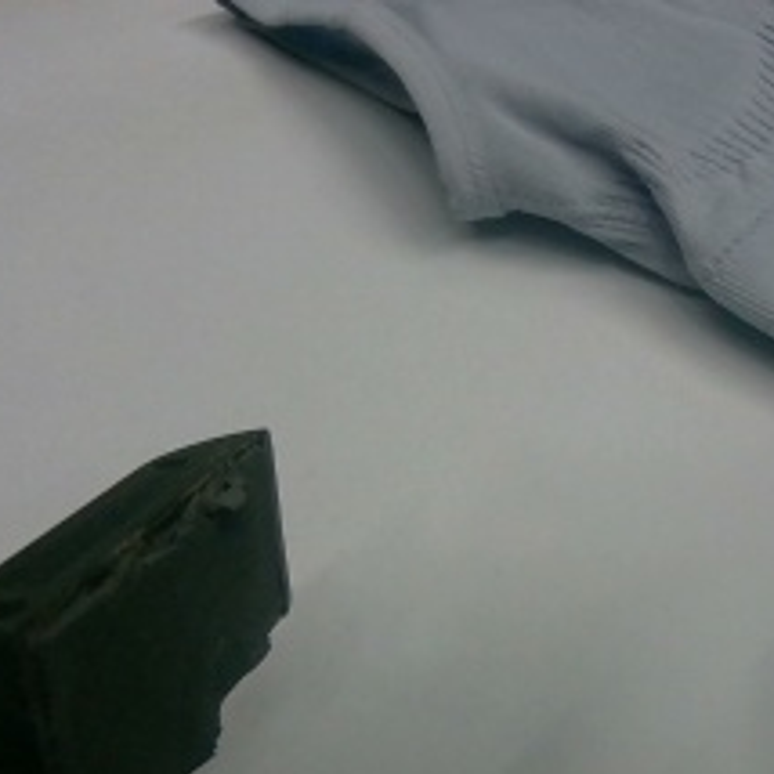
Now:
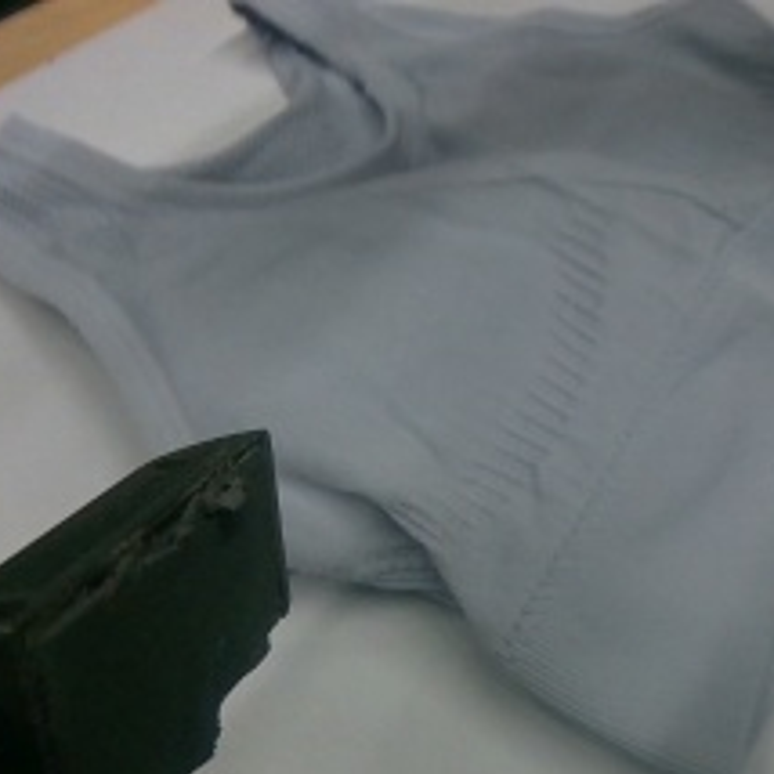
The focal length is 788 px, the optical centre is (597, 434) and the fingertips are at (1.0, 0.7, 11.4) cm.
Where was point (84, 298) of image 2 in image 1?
[353, 8]
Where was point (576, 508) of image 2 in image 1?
out of view
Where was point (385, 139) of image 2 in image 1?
out of view
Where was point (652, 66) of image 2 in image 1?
out of view
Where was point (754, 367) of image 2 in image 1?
out of view
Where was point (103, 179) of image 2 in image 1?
out of view
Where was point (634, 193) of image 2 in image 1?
out of view
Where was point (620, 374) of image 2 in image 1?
out of view
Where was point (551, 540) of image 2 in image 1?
[759, 202]
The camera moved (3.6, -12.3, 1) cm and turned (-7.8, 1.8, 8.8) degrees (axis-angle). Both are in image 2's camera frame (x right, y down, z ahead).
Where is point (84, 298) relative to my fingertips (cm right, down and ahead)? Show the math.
Match in image 1: (353, 8)
Lens distortion: small
With the camera's turn undone = (353, 8) rotated by (7.8, -1.8, -8.8) degrees = (226, -98)
Parallax in y = -98 − 298 = -396 px
Pixels from centre = -98 − 434 = -532 px
Depth = (focal length × move down − pixels from centre × move ahead) / parallax = (788 × (-12.3) − (-532) × 1) / (-396) = (-9692.4 − (-532)) / (-396) = -9160.4 / (-396) = 23.1 cm
Right of the camera ≈ -15.2 cm
Down from the camera ≈ -4.0 cm
Offset = (right, down, depth) − fingertips = (-15.2, -4.0, 23.1) − (1.0, 0.7, 11.4) = (-16.2, -4.7, 11.7) cm
Is that point where the fingertips would close? no
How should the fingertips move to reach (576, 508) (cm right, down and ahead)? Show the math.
Match in image 1: out of view, so can't triangulate
Estimated depth ≈ 20.2 cm
Right of the camera = (x − centre x) × depth / focal length = (576 − 597) × 20.2 / 788 = -0.5 cm
Down from the camera = (y − centre y) × depth / focal length = (508 − 434) × 20.2 / 788 = 1.9 cm
Offset = (right, down, depth) − fingertips = (-0.5, 1.9, 20.2) − (1.0, 0.7, 11.4) = (-1.5, 1.2, 8.8) cm
Is that point where the fingertips would close? no
